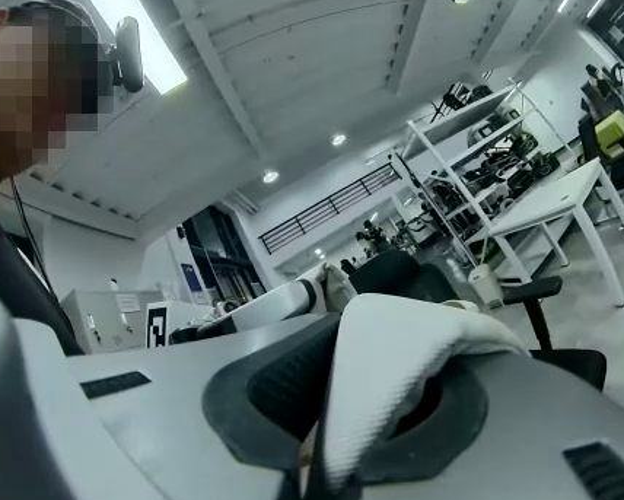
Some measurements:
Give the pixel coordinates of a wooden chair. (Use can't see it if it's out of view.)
can't see it
